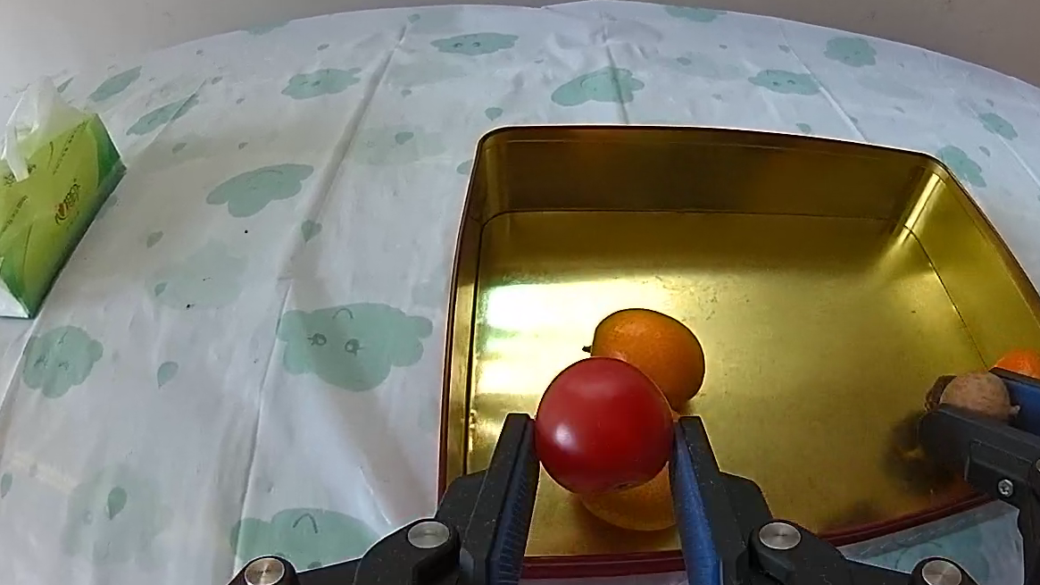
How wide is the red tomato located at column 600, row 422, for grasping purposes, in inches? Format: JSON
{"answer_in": 1.1}
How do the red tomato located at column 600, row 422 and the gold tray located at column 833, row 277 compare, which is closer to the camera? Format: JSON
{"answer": "red tomato"}
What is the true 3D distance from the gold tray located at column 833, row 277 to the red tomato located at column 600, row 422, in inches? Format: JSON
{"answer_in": 7.3}
